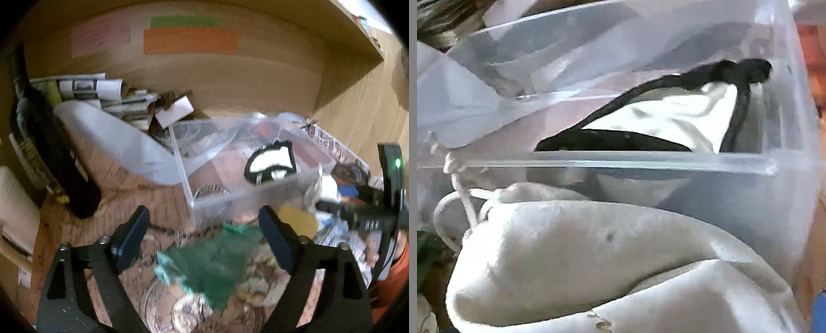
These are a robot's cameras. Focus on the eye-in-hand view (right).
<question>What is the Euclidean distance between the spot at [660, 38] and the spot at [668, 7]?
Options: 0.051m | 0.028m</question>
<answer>0.028m</answer>
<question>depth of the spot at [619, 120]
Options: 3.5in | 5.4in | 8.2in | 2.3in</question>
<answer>8.2in</answer>
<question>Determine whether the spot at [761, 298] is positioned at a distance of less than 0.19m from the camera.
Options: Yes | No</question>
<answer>Yes</answer>
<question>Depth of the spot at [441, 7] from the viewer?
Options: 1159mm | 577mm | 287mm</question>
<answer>287mm</answer>
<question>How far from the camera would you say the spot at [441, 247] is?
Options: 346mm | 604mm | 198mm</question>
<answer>198mm</answer>
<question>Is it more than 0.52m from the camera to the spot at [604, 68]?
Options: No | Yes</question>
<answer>No</answer>
